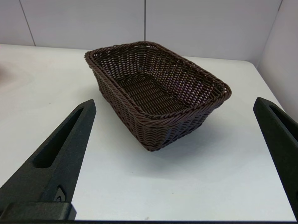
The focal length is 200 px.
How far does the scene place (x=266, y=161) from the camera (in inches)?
13.34

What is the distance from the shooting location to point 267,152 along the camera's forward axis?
35.6cm

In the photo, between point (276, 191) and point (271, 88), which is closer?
point (276, 191)

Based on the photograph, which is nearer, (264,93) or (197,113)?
(197,113)

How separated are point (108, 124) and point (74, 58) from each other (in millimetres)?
361

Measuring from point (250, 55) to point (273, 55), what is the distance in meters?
0.086

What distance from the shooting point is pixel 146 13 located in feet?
2.066

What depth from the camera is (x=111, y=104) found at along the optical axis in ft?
1.457

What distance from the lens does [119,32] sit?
678 millimetres

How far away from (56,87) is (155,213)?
16.07 inches

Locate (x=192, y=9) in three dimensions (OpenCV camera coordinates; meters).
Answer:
(0.133, -0.312, 0.605)

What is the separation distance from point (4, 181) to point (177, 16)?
1.956 ft

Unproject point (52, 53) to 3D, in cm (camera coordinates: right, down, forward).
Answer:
(-33.2, -20.3, 70.0)

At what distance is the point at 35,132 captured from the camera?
39.4cm

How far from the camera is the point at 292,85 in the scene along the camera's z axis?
19.52 inches

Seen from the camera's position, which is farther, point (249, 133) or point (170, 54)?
point (170, 54)

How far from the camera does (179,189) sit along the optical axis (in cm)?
29.9
